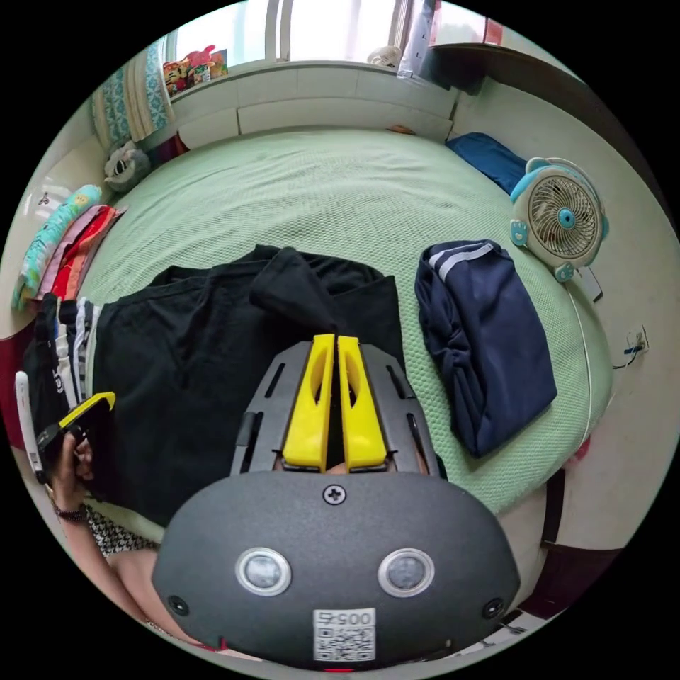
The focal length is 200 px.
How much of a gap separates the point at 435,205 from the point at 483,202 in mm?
251

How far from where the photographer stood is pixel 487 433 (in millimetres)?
173

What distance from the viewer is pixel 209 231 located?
0.303 m

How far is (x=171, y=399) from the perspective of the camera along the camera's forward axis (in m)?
0.193

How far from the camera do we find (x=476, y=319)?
0.207 meters

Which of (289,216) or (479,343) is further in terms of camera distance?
(289,216)

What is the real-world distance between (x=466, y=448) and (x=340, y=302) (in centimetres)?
24.7

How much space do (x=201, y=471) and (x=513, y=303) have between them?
0.498 meters

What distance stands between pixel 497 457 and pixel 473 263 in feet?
0.938

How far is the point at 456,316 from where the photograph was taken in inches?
8.30

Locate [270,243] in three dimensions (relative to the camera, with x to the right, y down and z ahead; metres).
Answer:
(-0.121, -0.170, 0.292)

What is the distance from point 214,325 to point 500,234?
64.4cm

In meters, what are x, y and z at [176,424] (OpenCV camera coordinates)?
(-0.206, 0.097, 0.183)

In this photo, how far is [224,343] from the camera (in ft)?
0.725

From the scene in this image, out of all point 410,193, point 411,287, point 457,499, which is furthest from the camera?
point 410,193

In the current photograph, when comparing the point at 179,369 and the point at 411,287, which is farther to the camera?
the point at 411,287

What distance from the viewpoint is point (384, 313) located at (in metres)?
0.242

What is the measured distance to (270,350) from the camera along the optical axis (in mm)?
223

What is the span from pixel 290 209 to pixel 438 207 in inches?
13.31

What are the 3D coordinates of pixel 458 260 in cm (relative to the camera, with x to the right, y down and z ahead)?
(16.1, -11.9, 23.4)

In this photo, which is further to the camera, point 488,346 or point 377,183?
point 377,183

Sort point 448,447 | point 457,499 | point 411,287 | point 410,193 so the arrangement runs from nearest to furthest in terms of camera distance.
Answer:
1. point 457,499
2. point 448,447
3. point 411,287
4. point 410,193

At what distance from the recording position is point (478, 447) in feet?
0.557
